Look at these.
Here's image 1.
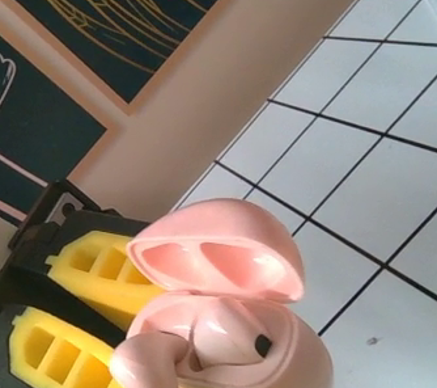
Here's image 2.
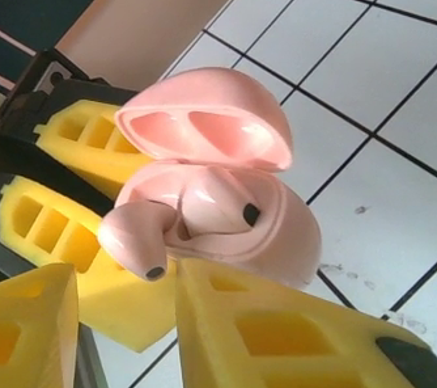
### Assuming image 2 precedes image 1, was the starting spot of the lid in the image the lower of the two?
No

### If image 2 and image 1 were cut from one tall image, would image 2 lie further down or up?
Down

